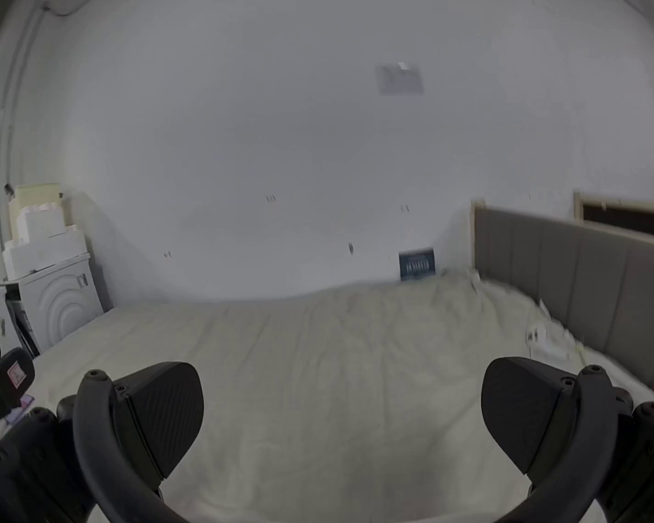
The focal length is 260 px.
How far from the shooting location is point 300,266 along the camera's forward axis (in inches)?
48.29

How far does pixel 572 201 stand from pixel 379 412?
164.0 cm

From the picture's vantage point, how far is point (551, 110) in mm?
944

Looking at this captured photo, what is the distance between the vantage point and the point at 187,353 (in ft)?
2.522

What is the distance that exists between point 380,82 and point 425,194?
571 mm

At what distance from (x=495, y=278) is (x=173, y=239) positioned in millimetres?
1511

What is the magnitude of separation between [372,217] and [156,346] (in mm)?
1048

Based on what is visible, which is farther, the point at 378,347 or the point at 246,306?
the point at 246,306

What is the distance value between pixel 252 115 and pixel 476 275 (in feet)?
3.944

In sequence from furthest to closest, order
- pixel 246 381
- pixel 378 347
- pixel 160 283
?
pixel 160 283
pixel 378 347
pixel 246 381

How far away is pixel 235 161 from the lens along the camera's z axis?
1.106 m

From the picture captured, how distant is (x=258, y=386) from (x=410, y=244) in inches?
35.53

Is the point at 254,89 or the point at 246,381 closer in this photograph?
the point at 246,381

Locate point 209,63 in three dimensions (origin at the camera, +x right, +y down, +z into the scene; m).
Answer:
(-0.616, -0.971, 0.967)

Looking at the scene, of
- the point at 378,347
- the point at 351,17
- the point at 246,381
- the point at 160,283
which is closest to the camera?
the point at 246,381

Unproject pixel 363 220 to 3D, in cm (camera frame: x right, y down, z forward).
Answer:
(16.6, -18.5, 116.6)

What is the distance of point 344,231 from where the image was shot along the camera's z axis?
1180 mm

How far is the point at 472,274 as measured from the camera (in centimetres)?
98.1

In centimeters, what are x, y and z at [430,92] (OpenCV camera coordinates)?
(48.7, -79.4, 99.1)

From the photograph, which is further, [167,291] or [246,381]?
[167,291]

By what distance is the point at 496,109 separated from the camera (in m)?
0.985

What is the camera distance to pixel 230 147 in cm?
108.9

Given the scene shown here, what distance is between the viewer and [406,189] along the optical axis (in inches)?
44.15
